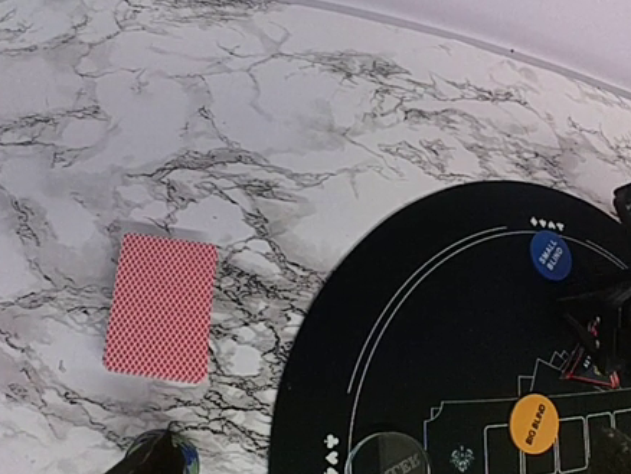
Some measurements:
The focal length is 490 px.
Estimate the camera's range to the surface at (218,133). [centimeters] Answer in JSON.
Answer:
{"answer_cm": 37.0}
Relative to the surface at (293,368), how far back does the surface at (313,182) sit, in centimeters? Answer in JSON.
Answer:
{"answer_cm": 6.0}
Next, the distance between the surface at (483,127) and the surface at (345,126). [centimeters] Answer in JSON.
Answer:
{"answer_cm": 14.5}
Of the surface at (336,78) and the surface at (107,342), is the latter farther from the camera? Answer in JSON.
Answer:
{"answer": false}
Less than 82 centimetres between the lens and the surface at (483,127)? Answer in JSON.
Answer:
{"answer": true}
